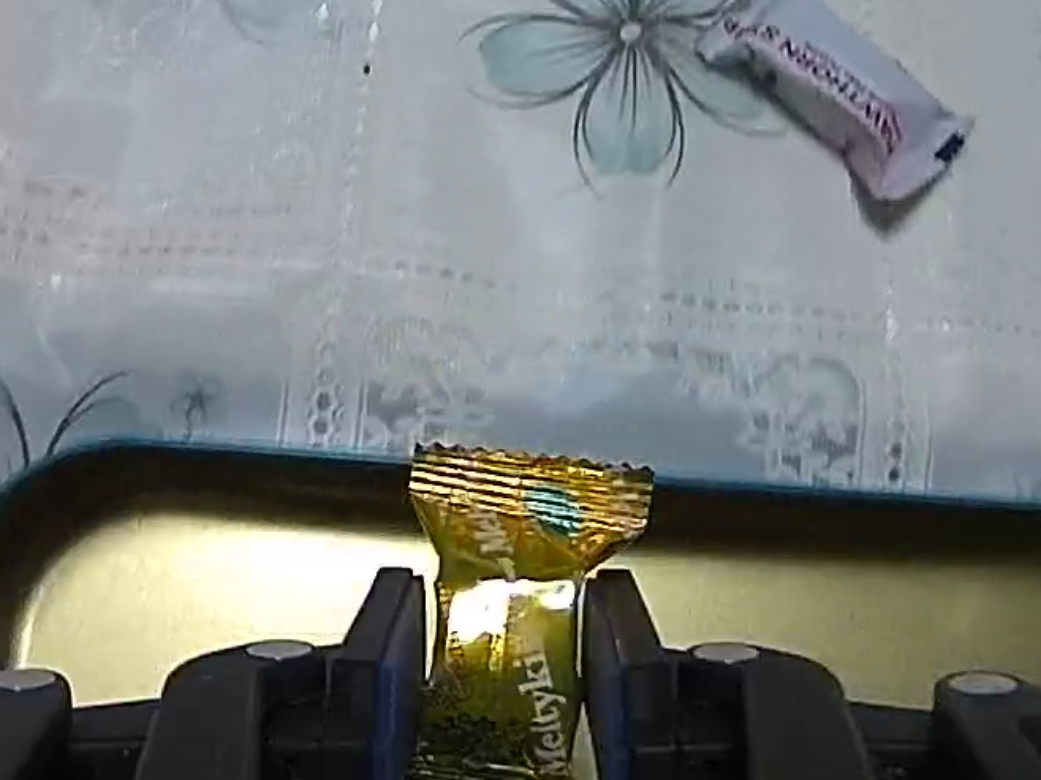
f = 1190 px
<question>If the photo were a map with north at the top, would the gold Meltykiss candy located at (511, 620) be north of the white bar located at (837, 81)?</question>
<answer>no</answer>
<question>Sweeping the gripper from the image's left edge toward its right edge, which object does it meet first, the gold Meltykiss candy located at (511, 620) or the white bar located at (837, 81)?</question>
<answer>the gold Meltykiss candy</answer>
<question>If the photo were cut vertically halfway between the white bar located at (837, 81) and the gold Meltykiss candy located at (511, 620), would the white bar located at (837, 81) be on the right or left piece?</question>
<answer>right</answer>
<question>Would the gold Meltykiss candy located at (511, 620) need a longer hook than the white bar located at (837, 81) to pull it in to the camera?</question>
<answer>no</answer>
<question>If this photo were flipped upside down, would the white bar located at (837, 81) appear below the gold Meltykiss candy located at (511, 620)?</question>
<answer>yes</answer>
